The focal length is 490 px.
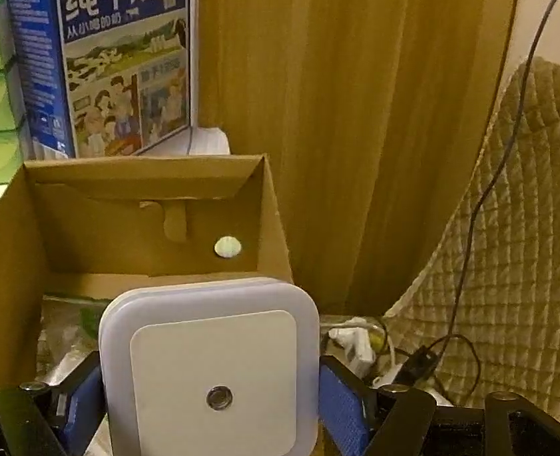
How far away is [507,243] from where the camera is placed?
674 millimetres

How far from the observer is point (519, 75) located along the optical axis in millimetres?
642

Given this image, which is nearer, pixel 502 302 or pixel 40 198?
pixel 40 198

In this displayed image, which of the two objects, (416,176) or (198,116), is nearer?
(198,116)

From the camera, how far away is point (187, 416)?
117 mm

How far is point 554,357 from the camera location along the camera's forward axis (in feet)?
1.80

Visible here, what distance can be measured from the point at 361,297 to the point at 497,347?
0.39m

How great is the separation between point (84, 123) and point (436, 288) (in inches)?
24.07

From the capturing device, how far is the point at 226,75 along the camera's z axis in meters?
0.68

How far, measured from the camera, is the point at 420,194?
890 mm

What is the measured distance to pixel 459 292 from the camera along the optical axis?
2.486 feet

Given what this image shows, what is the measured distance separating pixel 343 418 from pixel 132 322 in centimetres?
5.5

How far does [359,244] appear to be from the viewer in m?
0.93

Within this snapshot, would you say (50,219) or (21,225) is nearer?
(21,225)

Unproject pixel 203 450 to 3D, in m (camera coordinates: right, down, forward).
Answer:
(-0.018, 0.057, 0.118)

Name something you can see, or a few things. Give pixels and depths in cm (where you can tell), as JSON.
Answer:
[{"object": "square white night light", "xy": [212, 391], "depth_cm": 12.1}, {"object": "cables", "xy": [415, 358]}]

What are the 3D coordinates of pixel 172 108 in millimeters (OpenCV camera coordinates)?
(-147, -168, 676)

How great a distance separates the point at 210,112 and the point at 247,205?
0.33 metres
